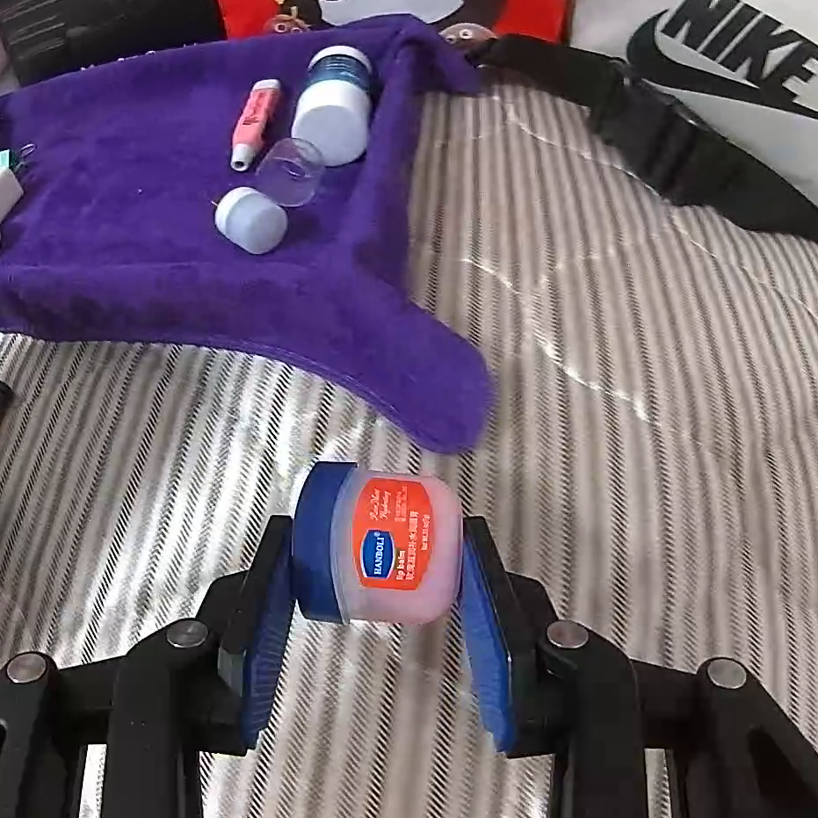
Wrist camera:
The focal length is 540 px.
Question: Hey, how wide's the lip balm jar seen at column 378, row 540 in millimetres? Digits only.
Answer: 35

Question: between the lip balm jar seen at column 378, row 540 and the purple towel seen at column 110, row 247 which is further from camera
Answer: purple towel

